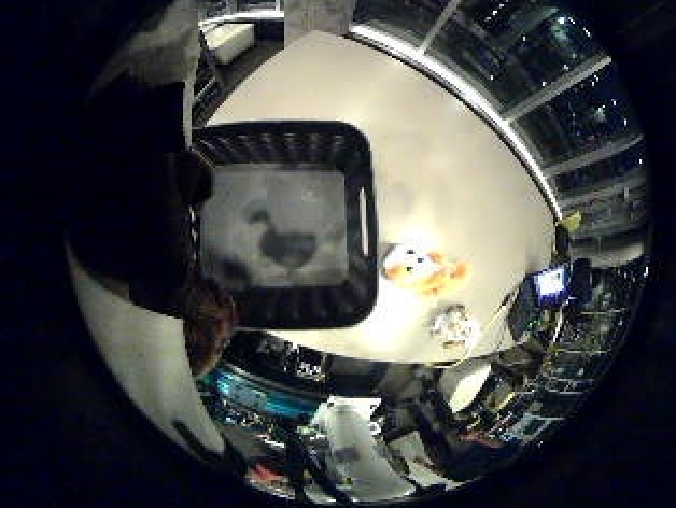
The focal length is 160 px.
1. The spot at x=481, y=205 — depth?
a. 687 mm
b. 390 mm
b
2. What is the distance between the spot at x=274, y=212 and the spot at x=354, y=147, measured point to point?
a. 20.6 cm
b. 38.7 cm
a
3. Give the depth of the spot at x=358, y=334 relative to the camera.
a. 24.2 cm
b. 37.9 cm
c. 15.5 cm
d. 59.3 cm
b
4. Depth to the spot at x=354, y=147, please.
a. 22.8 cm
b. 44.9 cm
a
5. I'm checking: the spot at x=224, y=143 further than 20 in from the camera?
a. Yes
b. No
b
